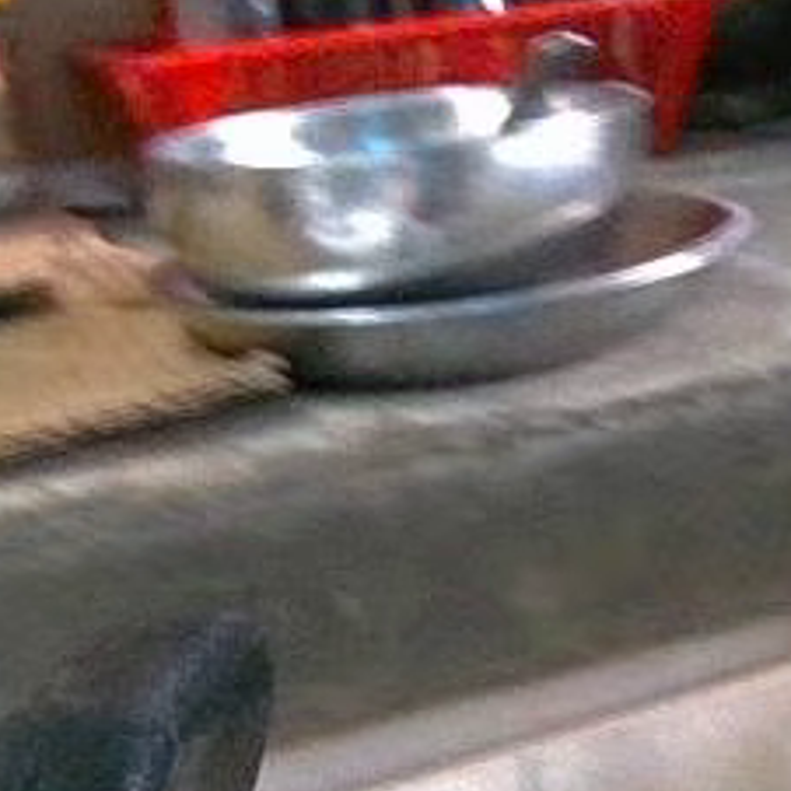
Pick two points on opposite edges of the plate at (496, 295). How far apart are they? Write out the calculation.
True span: about 14.2 cm
Endpoints: (207, 342), (718, 260)
Span in pixels = sqrt((718 - 207)^2 + (342 - 260)^2) = 518 px
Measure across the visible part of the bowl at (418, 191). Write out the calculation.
True span: about 13.3 cm
Endpoints: (153, 221), (636, 168)
Span in pixels = sqrt((636 - 153)^2 + (221 - 168)^2) = 486 px
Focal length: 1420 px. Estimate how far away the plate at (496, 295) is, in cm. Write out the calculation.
Depth = focal length * true span / span in pixels = 1420 * 14.2 / 518 = 38.9 cm
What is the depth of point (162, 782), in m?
0.073
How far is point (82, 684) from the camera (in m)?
0.083
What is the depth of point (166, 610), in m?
0.335
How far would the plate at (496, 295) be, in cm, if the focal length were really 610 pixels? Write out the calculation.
Depth = focal length * true span / span in pixels = 610 * 14.2 / 518 = 16.7 cm
